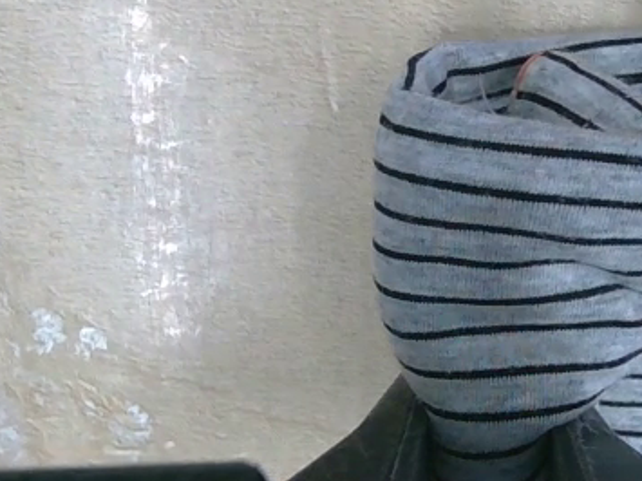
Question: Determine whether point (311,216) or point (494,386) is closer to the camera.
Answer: Looking at point (311,216) and point (494,386), what sits nearer the lens is point (494,386).

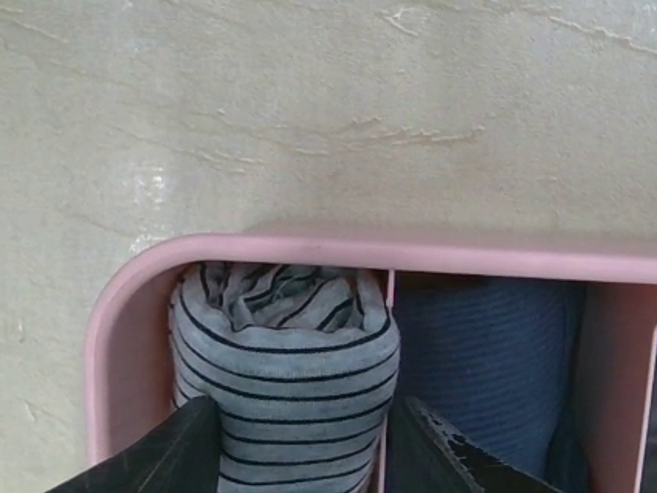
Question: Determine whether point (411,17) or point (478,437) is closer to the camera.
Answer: Looking at point (411,17) and point (478,437), what sits nearer the lens is point (478,437).

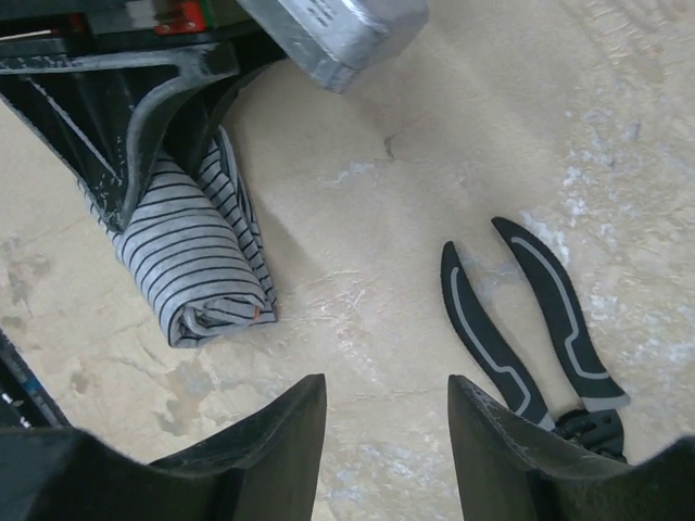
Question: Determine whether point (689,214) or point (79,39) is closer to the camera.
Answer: Looking at point (689,214) and point (79,39), what sits nearer the lens is point (79,39).

